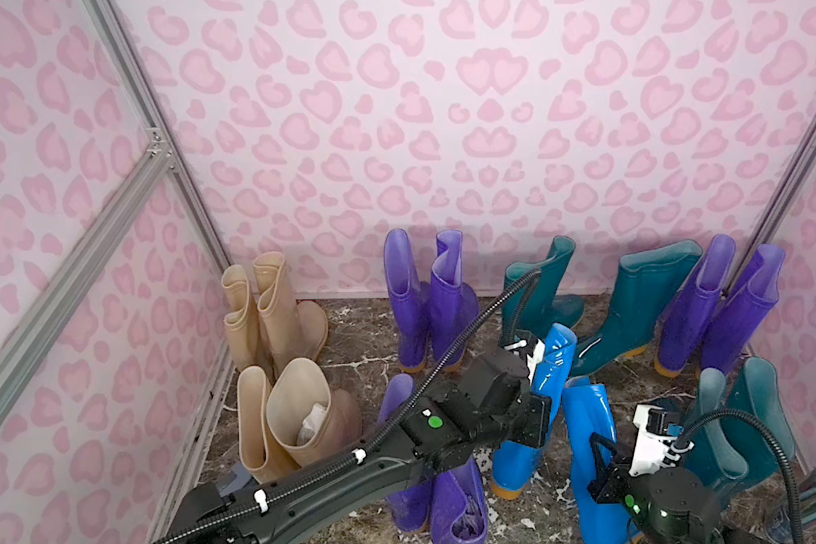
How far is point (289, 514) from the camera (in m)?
0.449
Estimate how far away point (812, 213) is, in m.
1.005
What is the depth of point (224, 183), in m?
1.040
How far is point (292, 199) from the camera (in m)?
1.075
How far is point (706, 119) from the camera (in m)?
0.953
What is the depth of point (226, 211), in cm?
109.1
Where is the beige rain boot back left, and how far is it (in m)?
(235, 280), 0.901 m
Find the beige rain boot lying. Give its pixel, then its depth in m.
(251, 378), 0.777 m
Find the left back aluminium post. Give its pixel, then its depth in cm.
(204, 259), 113.4 cm
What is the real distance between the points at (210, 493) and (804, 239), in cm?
112.6
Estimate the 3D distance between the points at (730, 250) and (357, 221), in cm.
74.3
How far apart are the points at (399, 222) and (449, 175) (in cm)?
15.7
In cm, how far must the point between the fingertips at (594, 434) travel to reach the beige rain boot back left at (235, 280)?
65.4
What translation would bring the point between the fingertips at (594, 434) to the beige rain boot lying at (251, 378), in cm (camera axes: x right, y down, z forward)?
-51.3, -8.2, 1.4
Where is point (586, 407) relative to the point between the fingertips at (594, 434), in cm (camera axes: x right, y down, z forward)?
-1.5, -4.1, -1.3
